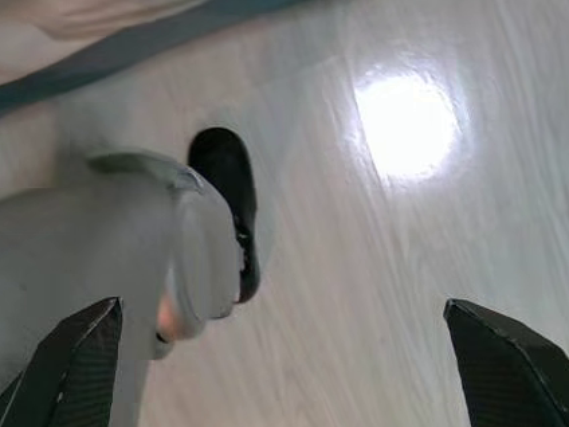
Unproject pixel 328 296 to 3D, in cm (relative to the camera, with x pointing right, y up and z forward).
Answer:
(4.8, -9.3, 61.2)

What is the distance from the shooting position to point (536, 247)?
2.004ft

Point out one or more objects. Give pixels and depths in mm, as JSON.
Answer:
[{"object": "glossy wooden floor", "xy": [416, 266], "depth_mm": 613}]

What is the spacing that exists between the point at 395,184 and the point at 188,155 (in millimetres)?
227

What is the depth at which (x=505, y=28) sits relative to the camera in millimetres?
580

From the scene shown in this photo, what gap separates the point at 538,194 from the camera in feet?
1.976

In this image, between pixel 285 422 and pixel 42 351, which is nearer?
pixel 42 351

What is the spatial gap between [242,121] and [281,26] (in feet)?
0.348

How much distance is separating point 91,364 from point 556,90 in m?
0.604

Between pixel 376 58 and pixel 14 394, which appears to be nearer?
pixel 14 394

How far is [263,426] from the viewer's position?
2.078ft

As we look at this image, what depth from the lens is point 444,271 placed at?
0.613 meters

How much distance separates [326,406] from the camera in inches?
24.73

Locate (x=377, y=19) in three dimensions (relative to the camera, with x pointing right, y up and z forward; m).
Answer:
(0.093, 0.196, 0.571)

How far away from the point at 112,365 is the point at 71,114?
1.741ft

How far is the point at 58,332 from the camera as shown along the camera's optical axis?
0.297ft

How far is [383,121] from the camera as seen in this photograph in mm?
590
